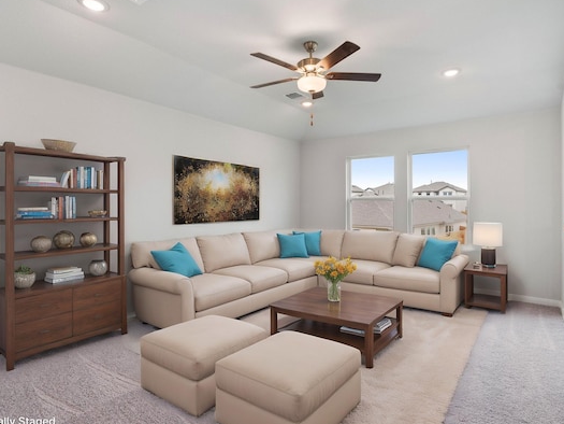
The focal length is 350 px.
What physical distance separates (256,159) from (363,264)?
242 centimetres

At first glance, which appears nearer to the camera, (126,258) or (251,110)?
(126,258)

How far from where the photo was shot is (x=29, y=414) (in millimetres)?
2284

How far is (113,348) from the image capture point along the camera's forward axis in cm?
330

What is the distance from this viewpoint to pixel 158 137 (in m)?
4.43

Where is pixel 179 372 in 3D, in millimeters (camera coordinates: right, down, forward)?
(-637, 1011, 2233)

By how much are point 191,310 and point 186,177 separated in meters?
1.95

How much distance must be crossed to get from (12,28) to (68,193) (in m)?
1.44

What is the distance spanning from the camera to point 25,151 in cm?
297

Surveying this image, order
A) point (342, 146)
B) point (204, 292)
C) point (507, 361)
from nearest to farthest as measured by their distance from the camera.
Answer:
point (507, 361), point (204, 292), point (342, 146)

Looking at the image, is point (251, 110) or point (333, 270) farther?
point (251, 110)

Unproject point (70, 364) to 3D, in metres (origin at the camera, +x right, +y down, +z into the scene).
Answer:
(-1.74, 1.25, 2.98)

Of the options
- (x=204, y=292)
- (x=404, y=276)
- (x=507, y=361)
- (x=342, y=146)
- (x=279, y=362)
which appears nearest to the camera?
(x=279, y=362)

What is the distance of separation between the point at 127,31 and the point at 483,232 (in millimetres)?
4428

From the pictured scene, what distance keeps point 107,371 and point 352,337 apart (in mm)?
2043

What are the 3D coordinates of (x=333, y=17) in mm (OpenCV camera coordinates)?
(403, -1498, 2692)

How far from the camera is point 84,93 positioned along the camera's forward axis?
374 cm

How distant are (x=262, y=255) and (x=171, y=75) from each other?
270cm

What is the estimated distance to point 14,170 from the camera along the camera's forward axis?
3.23 meters

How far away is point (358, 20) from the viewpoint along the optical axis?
273 cm

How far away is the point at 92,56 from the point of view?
11.0 ft

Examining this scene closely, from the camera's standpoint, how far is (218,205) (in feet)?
17.0
